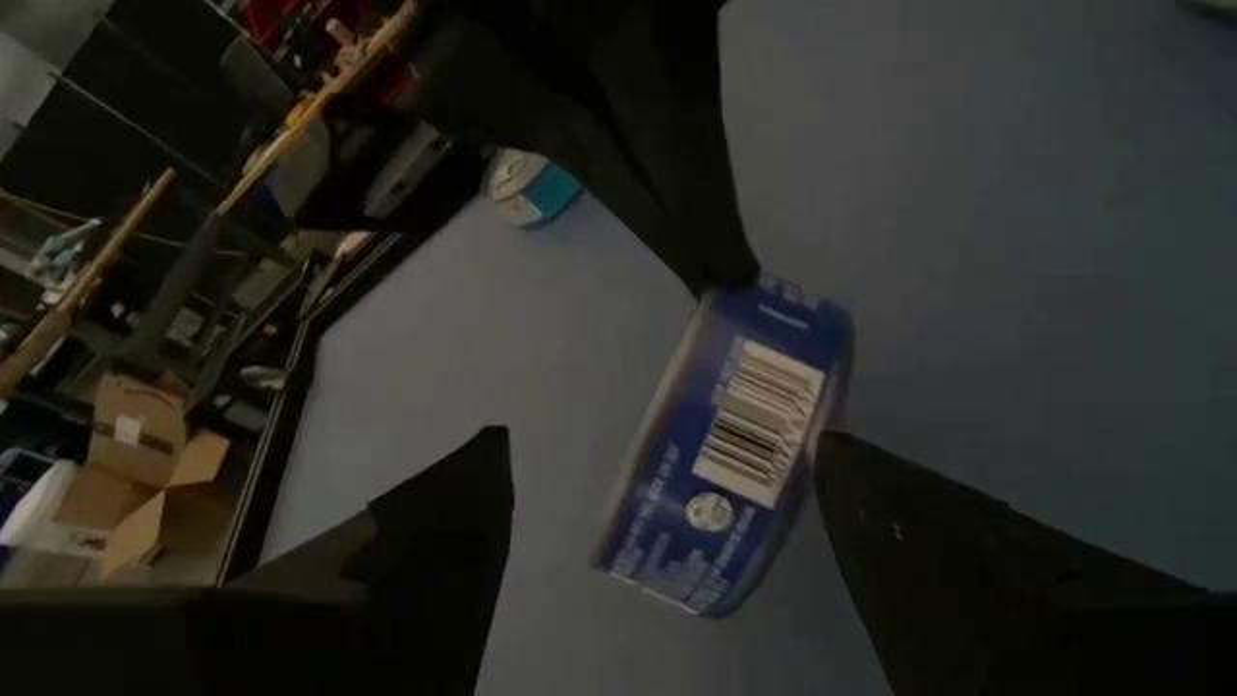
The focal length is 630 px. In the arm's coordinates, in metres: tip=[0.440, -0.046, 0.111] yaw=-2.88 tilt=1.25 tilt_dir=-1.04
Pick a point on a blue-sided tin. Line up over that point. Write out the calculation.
Blue-sided tin: pixel (748, 393)
Spot straight below the gripper: (744, 515)
Offset right in the picture ~ 0.009 m
Offset up in the picture ~ 0.019 m
Picture right, in the arm's axes = (cos(yaw), sin(yaw)) = (cos(-2.88), sin(-2.88)) = (-0.966, -0.259)
Picture up, in the arm's axes = (-sin(yaw), cos(yaw)) = (0.259, -0.966)
Move = offset right * picture right + offset up * picture up = 0.009 * (-0.966, -0.259) + 0.019 * (0.259, -0.966) = (-0.004, -0.021) m
Goal = tip + move = (0.440, -0.046) + (-0.004, -0.021) = (0.436, -0.067) m
Length of the move = sqrt((-0.004)**2 + (-0.021)**2) = 0.021 m
Lined up before the move (within 0.02 m)? 0.021 >= 0.02, so no
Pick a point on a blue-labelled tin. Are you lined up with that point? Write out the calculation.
Blue-labelled tin: pixel (530, 184)
Spot straight below the gripper: (744, 515)
Offset right in the picture ~ -0.125 m
Offset up in the picture ~ 0.302 m
Picture right, in the arm's axes = (cos(yaw), sin(yaw)) = (cos(-2.88), sin(-2.88)) = (-0.966, -0.259)
Picture up, in the arm's axes = (-sin(yaw), cos(yaw)) = (0.259, -0.966)
Move = offset right * picture right + offset up * picture up = -0.125 * (-0.966, -0.259) + 0.302 * (0.259, -0.966) = (0.199, -0.259) m
Goal = tip + move = (0.440, -0.046) + (0.199, -0.259) = (0.639, -0.305) m
Length of the move = sqrt(0.199**2 + (-0.259)**2) = 0.327 m
Lined up (within 0.02 m)? 0.327 >= 0.02, so no
